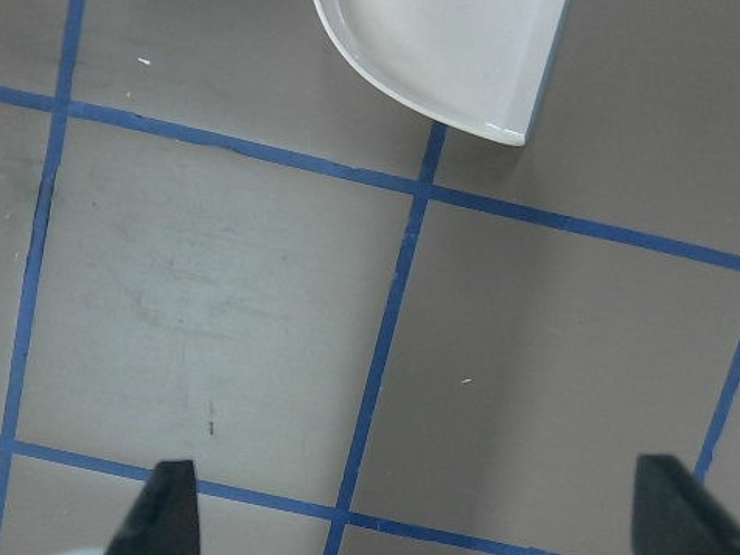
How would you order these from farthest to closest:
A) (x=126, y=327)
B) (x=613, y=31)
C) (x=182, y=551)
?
(x=126, y=327) → (x=613, y=31) → (x=182, y=551)

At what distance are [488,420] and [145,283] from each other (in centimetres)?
25.2

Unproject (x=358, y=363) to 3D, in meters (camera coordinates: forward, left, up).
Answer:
(0.496, 0.008, -0.059)

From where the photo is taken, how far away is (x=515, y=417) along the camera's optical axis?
0.504 meters

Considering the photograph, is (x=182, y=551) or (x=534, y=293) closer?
(x=182, y=551)

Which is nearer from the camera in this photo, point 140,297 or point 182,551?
point 182,551

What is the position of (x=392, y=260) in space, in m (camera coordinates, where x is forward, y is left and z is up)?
(0.484, -0.015, 0.011)

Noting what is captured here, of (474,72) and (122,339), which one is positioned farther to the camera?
(122,339)

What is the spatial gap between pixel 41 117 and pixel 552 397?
1.269ft

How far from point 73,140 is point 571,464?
40.1 centimetres

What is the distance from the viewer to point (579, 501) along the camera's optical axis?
0.515m

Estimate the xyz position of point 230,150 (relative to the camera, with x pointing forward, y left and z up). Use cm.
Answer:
(47.0, 9.0, 8.3)

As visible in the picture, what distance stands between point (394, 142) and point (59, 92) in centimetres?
21.6

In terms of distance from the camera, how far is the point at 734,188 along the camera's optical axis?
47.7cm

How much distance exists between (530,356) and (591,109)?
0.167 m

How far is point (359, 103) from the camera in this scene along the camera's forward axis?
466 mm

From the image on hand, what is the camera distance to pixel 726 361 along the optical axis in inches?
19.61

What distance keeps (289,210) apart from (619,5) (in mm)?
244

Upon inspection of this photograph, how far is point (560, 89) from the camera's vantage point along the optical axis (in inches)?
18.33

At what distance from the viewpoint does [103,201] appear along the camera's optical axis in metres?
0.475

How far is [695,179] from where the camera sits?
47.6cm

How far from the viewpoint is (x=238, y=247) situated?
1.579ft

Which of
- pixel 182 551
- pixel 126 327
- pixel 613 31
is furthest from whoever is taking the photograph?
pixel 126 327
